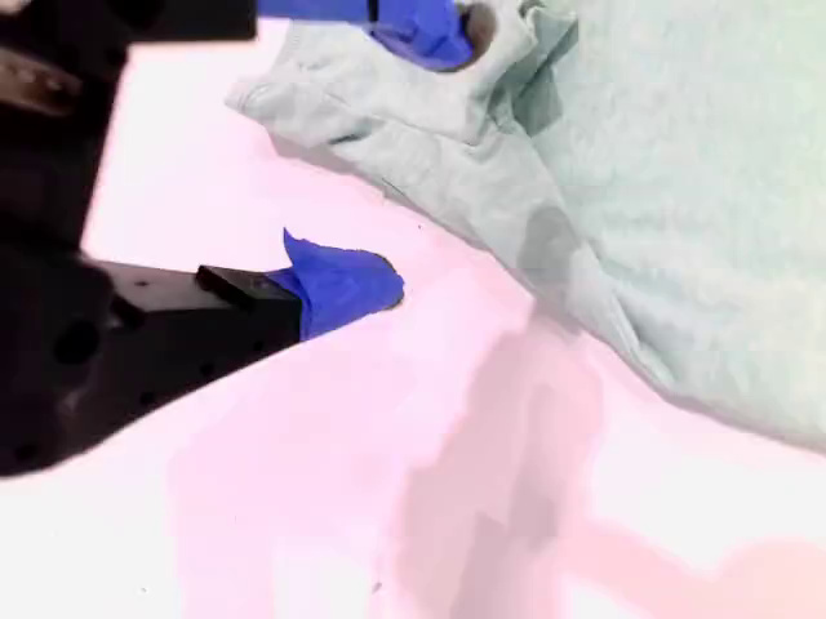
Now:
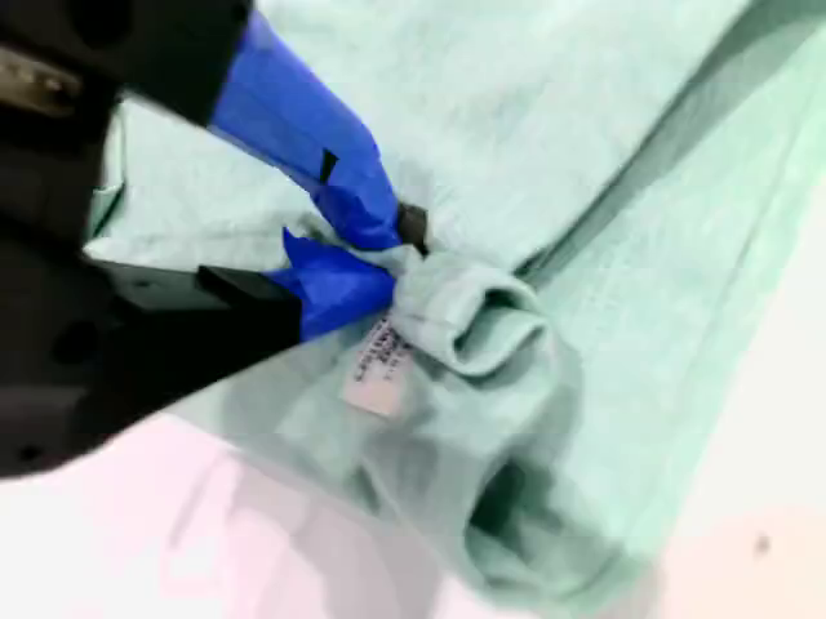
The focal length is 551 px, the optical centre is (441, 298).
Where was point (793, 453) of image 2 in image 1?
out of view
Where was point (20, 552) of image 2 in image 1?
[517, 484]
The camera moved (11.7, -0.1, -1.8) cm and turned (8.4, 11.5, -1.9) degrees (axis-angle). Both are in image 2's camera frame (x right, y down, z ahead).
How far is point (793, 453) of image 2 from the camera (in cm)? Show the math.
Same point in image 1: out of view, so can't triangulate
Depth by eye: about 9.9 cm
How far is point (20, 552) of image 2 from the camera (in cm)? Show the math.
Same point in image 1: (517, 484)
Lens distortion: too large to triangulate
Depth by eye: about 17.6 cm
